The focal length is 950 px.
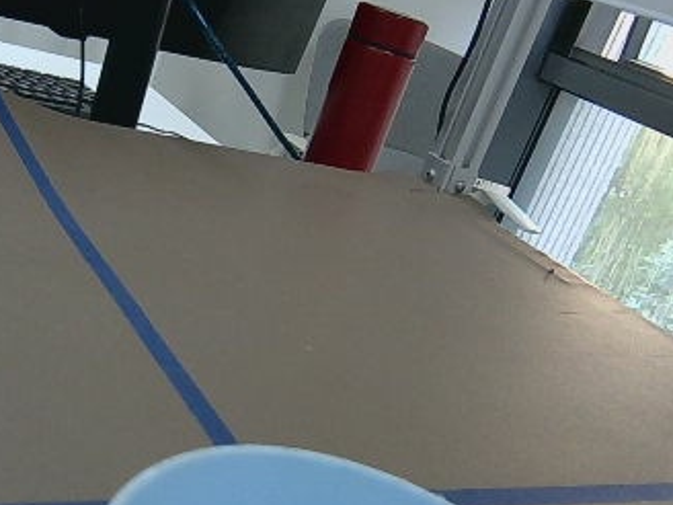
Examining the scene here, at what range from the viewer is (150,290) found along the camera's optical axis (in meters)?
0.410

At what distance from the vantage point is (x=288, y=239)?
0.546 meters

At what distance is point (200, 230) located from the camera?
1.654 ft

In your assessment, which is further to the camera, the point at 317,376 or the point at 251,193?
the point at 251,193

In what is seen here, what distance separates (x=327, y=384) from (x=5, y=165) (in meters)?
0.225

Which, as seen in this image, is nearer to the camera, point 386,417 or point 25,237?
point 386,417

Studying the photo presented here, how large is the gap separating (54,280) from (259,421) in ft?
0.367

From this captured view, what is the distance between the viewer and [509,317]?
1.817 ft

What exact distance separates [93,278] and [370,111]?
460 mm

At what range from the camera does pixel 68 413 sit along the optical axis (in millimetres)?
297

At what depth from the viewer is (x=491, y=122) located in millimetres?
781

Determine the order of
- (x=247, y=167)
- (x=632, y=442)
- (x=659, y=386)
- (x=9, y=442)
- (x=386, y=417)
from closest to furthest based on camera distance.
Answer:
1. (x=9, y=442)
2. (x=386, y=417)
3. (x=632, y=442)
4. (x=659, y=386)
5. (x=247, y=167)

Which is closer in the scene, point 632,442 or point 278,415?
point 278,415

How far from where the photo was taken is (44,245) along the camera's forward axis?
413 millimetres

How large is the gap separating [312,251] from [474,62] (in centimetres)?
29.5

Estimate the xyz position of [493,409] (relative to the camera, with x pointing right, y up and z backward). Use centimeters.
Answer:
(6.8, -6.9, -42.5)

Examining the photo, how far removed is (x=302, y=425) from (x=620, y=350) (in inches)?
11.22

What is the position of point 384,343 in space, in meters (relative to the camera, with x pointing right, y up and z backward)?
(0.022, -0.043, -0.450)

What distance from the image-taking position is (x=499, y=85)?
76.6 centimetres

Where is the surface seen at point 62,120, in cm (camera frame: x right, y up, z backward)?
(-17.8, 8.6, -60.2)

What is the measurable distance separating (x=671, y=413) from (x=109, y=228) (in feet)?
0.979

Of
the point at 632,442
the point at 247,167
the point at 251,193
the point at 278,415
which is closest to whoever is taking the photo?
the point at 278,415

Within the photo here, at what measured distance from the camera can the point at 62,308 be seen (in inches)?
14.29
